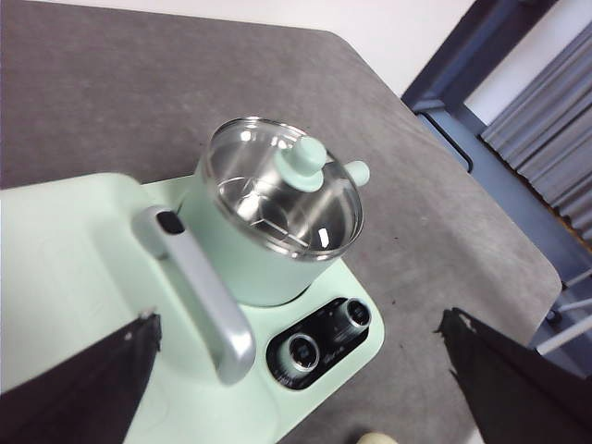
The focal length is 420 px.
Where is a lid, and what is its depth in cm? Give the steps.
Location: (284, 190)
Edge pixels: (208, 149), (360, 228)
Apparent size = sqrt((360 - 208)**2 + (228 - 149)**2) = 171 px
Physical size ~ 15.3 cm
Depth = focal length * physical size / apparent size = 420 * 15.3 / 171 = 37.6 cm
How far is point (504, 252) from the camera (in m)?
0.80
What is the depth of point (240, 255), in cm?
33.9
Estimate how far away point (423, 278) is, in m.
0.63
